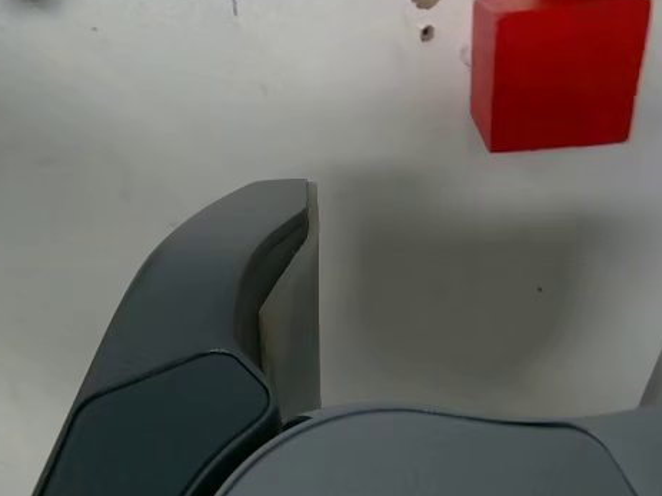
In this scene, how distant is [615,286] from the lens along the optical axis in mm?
238

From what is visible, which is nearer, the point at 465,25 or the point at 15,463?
the point at 465,25

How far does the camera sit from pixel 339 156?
215 millimetres

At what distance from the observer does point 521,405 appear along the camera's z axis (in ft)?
0.894

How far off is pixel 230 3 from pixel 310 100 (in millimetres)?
43

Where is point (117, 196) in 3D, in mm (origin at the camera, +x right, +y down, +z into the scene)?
(-89, -21, 228)

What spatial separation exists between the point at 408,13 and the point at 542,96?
0.056 metres

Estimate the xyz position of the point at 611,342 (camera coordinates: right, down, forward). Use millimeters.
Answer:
(123, 42, 252)

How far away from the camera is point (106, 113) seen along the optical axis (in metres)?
0.210

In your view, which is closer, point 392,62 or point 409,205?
point 392,62

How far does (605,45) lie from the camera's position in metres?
0.154

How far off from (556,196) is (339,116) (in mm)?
89

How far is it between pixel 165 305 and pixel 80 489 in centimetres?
3.0

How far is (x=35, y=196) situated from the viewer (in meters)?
0.229

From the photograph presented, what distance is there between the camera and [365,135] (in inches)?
8.28

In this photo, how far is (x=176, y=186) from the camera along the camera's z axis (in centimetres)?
22.4

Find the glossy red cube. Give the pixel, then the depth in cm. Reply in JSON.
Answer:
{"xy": [562, 69], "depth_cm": 15.8}

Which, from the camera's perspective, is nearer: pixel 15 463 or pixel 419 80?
pixel 419 80
